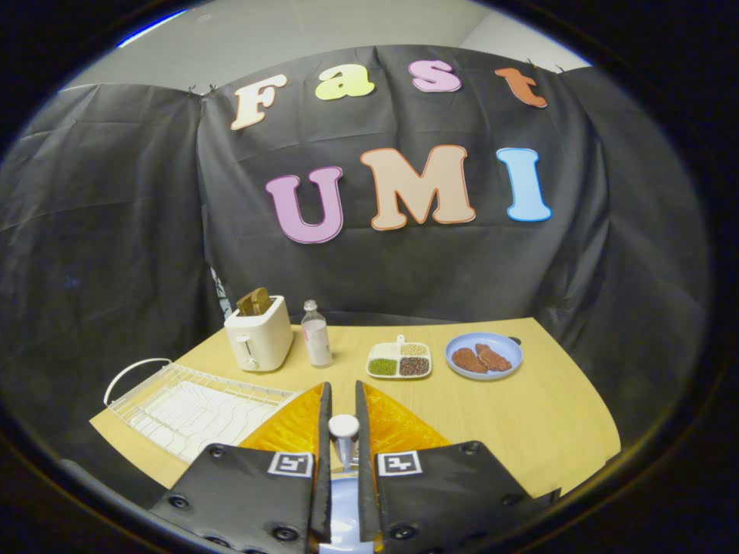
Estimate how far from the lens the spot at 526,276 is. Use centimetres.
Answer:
Measured from the camera, the spot at 526,276 is 75 cm away.
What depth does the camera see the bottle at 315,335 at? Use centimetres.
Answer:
The depth of the bottle at 315,335 is 56 cm.
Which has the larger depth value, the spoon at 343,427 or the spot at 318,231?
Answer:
Between the spoon at 343,427 and the spot at 318,231, the one lying at greater depth is the spot at 318,231.
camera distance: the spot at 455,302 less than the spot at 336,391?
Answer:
no
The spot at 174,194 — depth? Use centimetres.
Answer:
The distance from the camera to the spot at 174,194 is 77 cm.
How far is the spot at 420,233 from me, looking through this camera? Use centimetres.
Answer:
The range from the camera to the spot at 420,233 is 81 cm.
